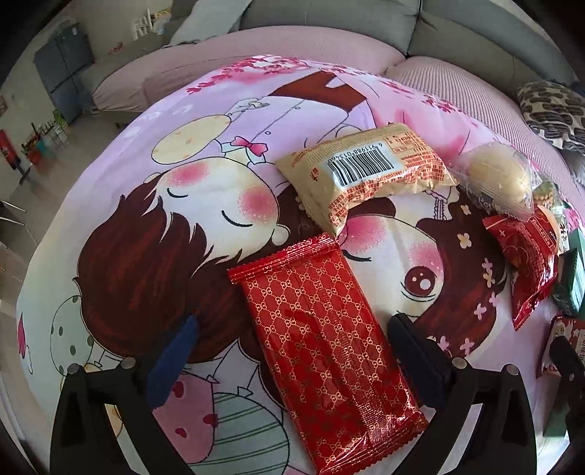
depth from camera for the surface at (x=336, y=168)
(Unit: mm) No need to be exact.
About 102 mm.
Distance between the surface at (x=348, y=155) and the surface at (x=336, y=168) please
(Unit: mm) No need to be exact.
Around 12 mm.
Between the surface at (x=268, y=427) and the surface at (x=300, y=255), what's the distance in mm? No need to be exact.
They're about 86 mm apart.
